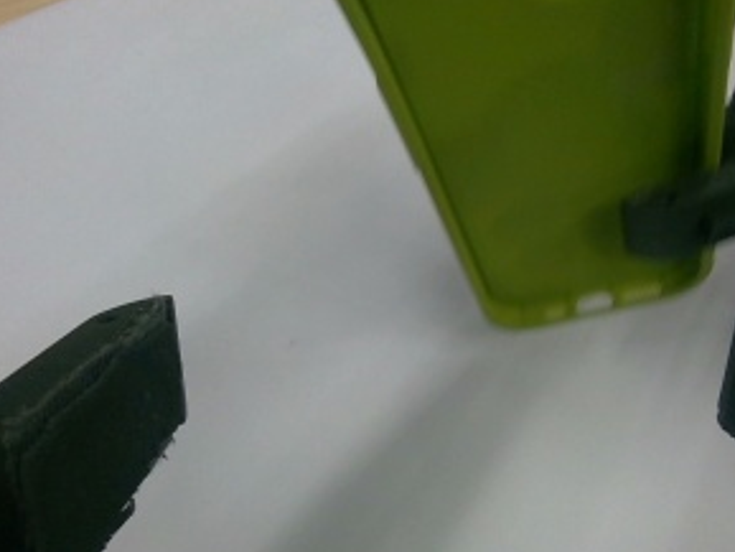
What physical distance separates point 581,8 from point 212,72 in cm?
22.2

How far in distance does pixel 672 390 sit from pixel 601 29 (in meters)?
0.152

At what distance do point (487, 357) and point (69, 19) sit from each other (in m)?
0.286

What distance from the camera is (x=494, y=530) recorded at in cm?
18.0

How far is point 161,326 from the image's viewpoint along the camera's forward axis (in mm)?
83

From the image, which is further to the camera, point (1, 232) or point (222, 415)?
point (1, 232)

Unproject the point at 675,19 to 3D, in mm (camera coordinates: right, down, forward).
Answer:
(71, -59, 122)

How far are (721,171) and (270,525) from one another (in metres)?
0.167

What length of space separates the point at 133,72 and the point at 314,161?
110mm

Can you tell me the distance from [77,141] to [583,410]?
0.250 metres

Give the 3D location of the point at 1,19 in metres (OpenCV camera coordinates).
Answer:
(-0.217, -0.153, 0.341)

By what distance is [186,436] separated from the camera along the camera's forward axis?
19.1cm

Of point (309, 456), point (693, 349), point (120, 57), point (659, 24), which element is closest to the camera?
point (659, 24)

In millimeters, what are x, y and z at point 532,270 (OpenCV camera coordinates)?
(56, -2, 183)

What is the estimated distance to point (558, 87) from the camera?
13.5cm

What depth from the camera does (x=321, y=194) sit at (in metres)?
0.256

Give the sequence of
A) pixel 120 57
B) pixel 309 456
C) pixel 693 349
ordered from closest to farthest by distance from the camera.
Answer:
pixel 309 456
pixel 693 349
pixel 120 57

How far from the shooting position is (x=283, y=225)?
0.802 ft

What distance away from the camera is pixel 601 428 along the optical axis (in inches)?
7.97

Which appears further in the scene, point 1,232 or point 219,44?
point 219,44

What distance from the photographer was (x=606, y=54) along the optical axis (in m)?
0.128

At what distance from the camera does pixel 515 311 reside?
0.197 meters
